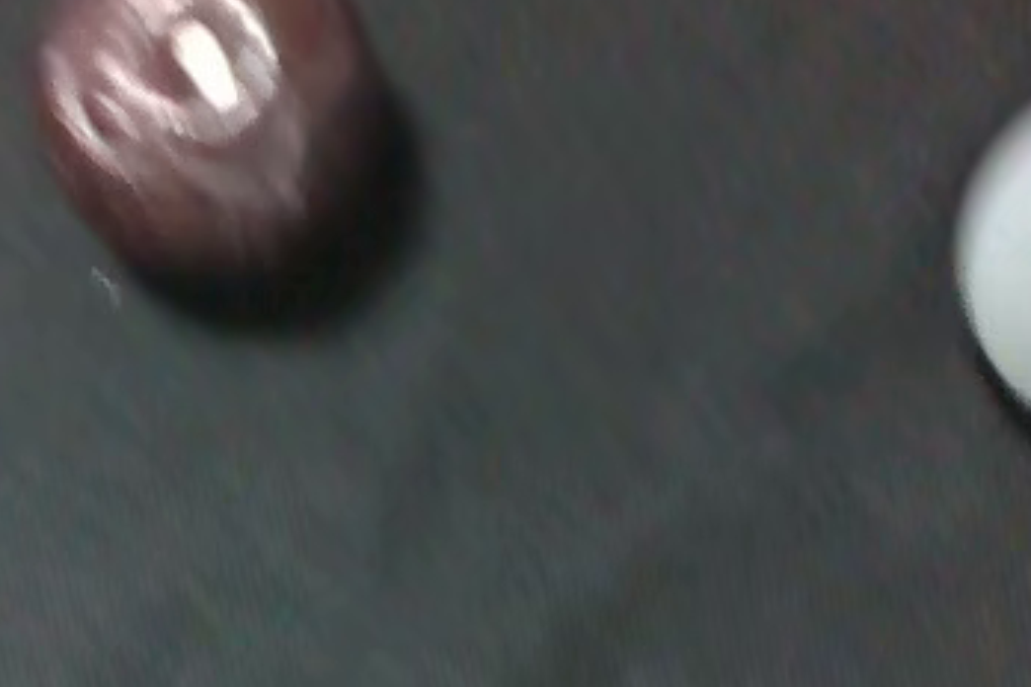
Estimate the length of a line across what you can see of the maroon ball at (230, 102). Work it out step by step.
Real span ≈ 5.7 cm
Edge pixels: (42, 102), (386, 102)
Span in the image = 386 − 42 = 344 px
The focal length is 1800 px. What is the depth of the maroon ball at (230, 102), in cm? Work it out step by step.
Distance from the camera = focal length × real span ÷ span in the image = 1800 × 5.7 ÷ 344 = 29.8 cm
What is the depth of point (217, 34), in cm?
29.0
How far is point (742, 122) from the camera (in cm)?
33.6
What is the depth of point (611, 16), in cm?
33.5
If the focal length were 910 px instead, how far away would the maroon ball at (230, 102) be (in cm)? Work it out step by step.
Distance from the camera = focal length × real span ÷ span in the image = 910 × 5.7 ÷ 344 = 15.1 cm
